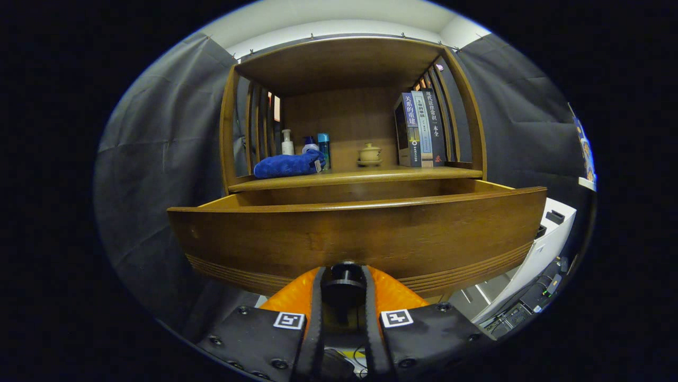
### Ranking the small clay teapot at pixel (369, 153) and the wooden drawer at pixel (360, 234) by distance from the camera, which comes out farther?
the small clay teapot

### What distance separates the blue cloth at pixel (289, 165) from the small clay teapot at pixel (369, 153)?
~0.263 m

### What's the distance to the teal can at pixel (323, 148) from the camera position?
~0.580 m

